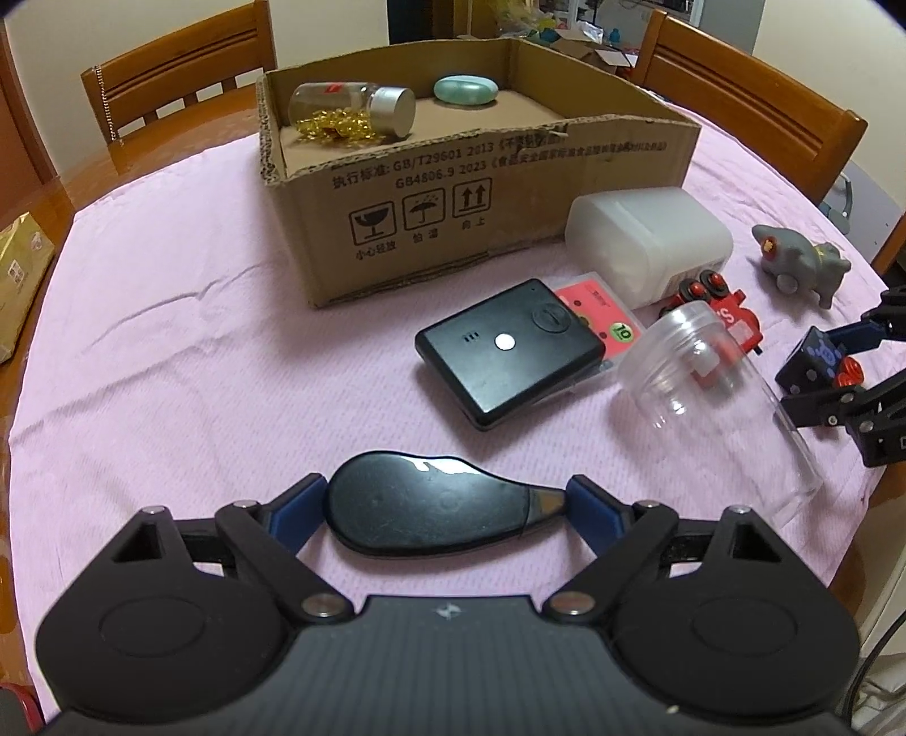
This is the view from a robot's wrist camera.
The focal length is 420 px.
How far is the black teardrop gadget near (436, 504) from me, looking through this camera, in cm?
Roughly 13.6 centimetres from the viewpoint.

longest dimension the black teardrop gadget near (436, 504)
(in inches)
Approximately 3.1 inches.

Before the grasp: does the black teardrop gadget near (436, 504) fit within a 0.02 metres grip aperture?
no

